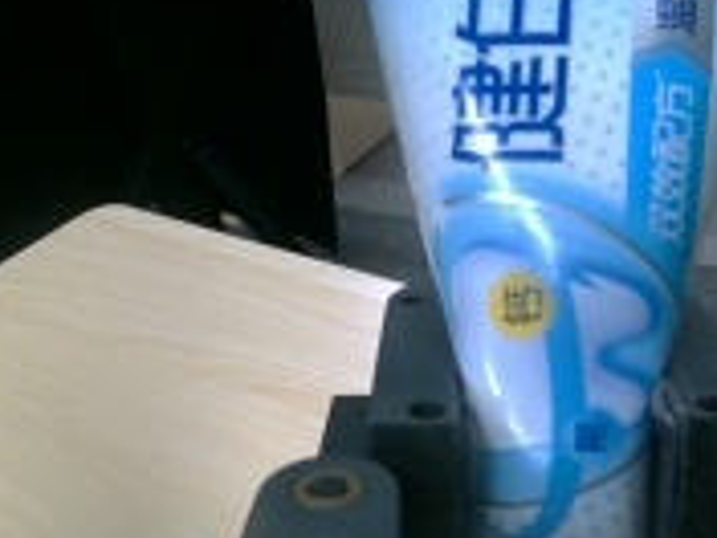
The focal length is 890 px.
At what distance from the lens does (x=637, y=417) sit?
0.080m

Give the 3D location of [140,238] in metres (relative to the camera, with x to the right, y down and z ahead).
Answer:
(-0.152, -0.021, 0.650)

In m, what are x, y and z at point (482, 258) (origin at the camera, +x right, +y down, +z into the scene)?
(0.012, -0.001, 0.082)

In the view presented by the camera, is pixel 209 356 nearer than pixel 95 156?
Yes

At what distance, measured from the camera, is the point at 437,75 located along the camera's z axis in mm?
82

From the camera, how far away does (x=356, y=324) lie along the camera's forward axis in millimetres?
519

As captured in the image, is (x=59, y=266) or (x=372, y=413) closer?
(x=372, y=413)

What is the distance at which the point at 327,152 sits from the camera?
1.722 meters

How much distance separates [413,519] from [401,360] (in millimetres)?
16

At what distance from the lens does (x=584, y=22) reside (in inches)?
3.09

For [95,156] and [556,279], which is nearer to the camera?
[556,279]

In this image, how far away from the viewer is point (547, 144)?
0.261 ft

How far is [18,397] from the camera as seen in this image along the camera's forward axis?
0.522 m

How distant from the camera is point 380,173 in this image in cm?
210.0

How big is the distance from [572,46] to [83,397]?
18.66 inches

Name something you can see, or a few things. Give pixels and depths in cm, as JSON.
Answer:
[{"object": "tube", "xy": [556, 218], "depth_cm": 8.0}]

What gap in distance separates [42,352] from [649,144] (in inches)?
20.65

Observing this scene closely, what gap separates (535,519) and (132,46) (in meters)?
1.367
